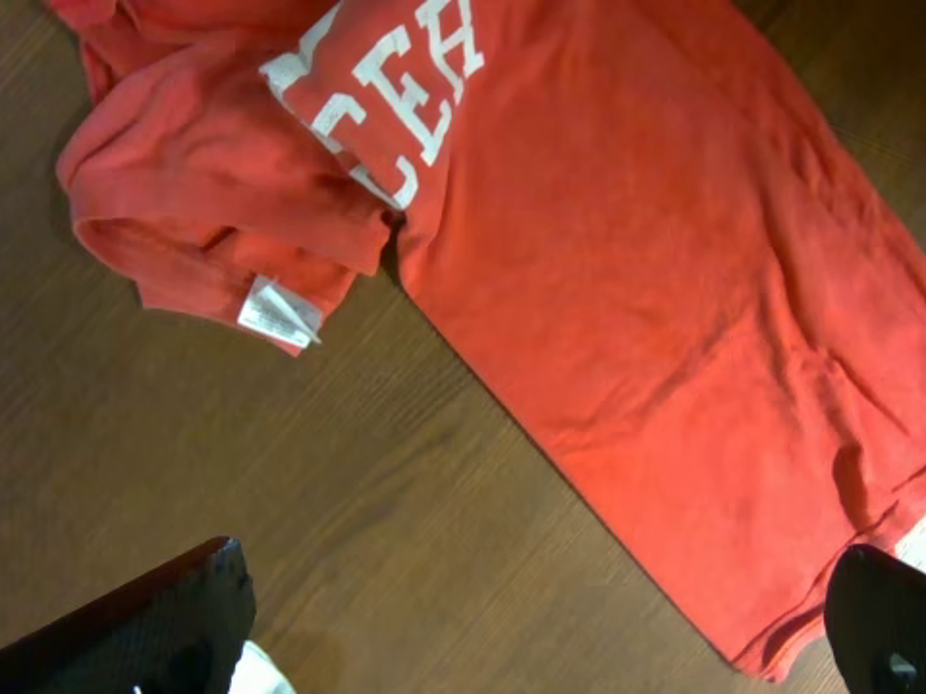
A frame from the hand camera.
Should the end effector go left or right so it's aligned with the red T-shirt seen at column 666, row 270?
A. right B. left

A

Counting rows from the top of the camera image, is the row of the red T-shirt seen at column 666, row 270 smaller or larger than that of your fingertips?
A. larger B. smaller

B

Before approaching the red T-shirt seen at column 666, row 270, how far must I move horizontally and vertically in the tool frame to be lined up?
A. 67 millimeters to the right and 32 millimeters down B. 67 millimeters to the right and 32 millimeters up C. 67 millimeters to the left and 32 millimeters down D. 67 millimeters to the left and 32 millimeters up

A

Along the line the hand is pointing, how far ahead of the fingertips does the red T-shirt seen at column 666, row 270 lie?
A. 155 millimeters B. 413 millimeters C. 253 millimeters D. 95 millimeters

C

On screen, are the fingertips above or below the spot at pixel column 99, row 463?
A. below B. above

A

